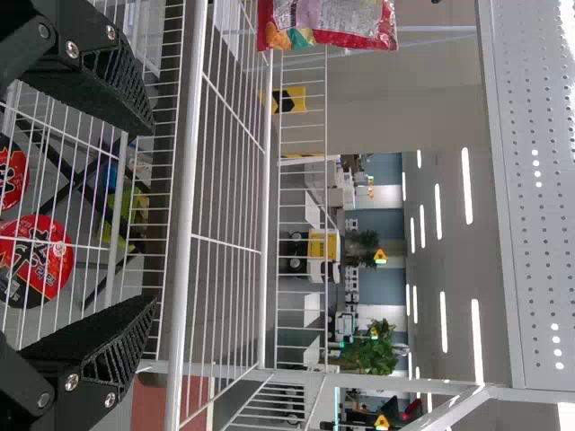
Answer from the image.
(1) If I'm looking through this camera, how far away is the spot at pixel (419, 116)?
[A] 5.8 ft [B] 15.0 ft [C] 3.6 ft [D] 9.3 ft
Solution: A
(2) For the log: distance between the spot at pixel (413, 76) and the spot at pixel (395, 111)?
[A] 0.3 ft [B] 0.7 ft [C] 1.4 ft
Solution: B
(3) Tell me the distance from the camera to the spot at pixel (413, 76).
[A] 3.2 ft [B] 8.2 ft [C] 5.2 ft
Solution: C
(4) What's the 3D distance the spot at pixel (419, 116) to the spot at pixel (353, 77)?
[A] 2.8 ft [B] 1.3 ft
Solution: B
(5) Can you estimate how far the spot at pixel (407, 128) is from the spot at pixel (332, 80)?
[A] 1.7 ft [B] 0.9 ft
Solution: A
